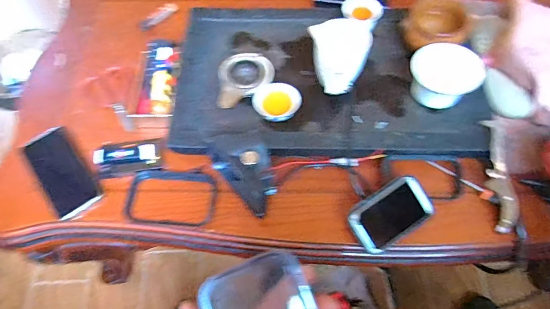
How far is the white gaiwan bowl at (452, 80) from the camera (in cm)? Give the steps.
Opposite edges: (410, 73), (486, 73)
True size ≈ 11.3 cm
Size in pixels = 486 − 410 = 76 px
Focal length ≈ 350 px
Distance from the camera = focal length × true size / size in pixels = 350 × 11.3 / 76 = 52.0 cm
